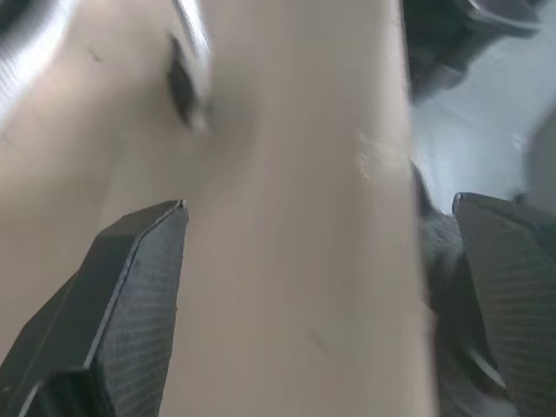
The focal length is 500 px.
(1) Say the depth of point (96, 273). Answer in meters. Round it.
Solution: roughly 0.07 meters
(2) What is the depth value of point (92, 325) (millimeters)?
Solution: roughly 63 millimeters
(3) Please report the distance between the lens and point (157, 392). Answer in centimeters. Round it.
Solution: roughly 8 centimeters
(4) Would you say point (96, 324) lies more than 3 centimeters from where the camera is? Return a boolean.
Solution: true
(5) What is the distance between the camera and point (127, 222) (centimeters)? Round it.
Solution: roughly 8 centimeters
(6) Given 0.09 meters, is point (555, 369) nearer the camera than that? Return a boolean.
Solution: true
